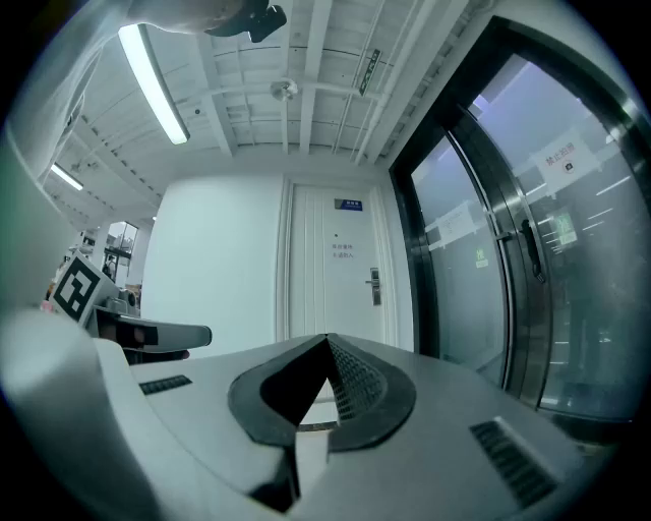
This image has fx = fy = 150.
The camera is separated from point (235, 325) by 1.05 metres.
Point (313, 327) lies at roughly 1.19 metres from the camera.
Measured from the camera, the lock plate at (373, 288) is 1.33 metres away.
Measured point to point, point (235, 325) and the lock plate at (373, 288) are 1.20 metres apart.
